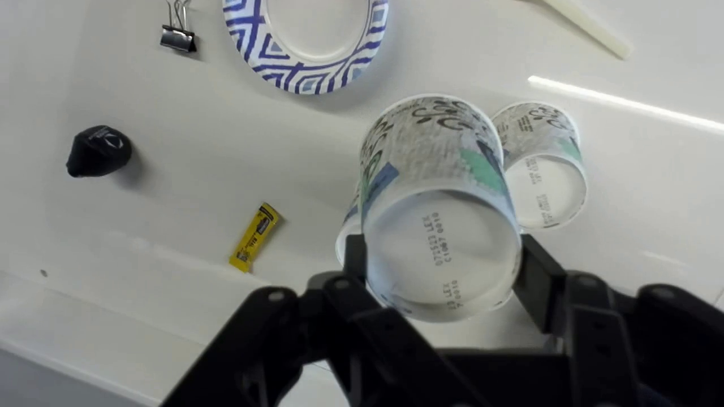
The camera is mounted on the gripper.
Operator: Does the surface at <26, 143> fall at a range of less than 0.4 meters from the camera?
A: No B: Yes
Robot: A
Operator: depth from camera for the surface at <327, 302>
A: 0.117 meters B: 0.060 meters C: 0.228 meters D: 0.031 meters
Robot: A
Operator: Tell me how far into the scene the surface at <50, 121> sits, measured from the camera.
A: 0.255 meters B: 0.527 meters C: 1.089 meters D: 2.250 meters
Robot: B
Operator: Please report the distance between the lens and the surface at <142, 68>.
A: 0.458 meters B: 4.640 meters C: 0.991 meters D: 2.144 meters
Robot: A
